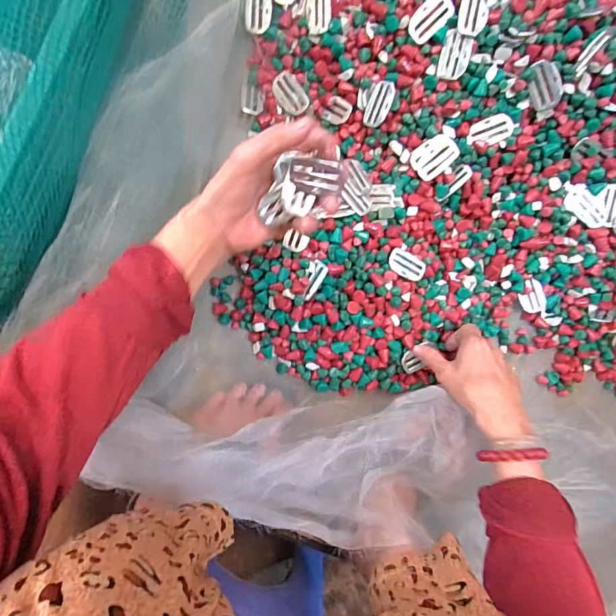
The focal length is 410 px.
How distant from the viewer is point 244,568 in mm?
659

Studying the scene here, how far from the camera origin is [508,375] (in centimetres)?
40.0

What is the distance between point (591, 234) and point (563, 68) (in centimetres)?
18.1

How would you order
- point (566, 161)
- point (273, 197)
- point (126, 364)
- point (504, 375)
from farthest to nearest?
point (566, 161) > point (504, 375) > point (273, 197) > point (126, 364)

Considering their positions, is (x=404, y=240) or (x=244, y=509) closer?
(x=244, y=509)

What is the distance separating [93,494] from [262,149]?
1.669 feet

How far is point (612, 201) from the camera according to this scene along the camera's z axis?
1.521 ft

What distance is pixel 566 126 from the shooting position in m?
0.436

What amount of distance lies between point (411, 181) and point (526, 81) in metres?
0.147

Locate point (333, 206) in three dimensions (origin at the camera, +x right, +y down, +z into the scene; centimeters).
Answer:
(2.0, -7.9, 31.8)

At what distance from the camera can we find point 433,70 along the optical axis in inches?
16.66

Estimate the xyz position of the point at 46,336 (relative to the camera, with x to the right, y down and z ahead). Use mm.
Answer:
(-167, 18, 261)

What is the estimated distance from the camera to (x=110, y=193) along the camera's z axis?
351 mm

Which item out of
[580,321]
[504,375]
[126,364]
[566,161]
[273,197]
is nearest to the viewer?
[126,364]

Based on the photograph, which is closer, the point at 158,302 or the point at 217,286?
the point at 158,302

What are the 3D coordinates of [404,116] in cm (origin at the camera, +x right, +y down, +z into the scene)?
(10.5, -20.9, 44.6)

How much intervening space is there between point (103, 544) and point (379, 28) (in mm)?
497

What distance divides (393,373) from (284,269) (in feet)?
0.589

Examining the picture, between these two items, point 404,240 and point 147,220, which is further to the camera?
point 404,240

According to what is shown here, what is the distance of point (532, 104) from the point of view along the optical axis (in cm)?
43.2

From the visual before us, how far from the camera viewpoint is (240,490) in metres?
0.339

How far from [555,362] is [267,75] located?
0.491 m

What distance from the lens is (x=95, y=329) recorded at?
269 millimetres
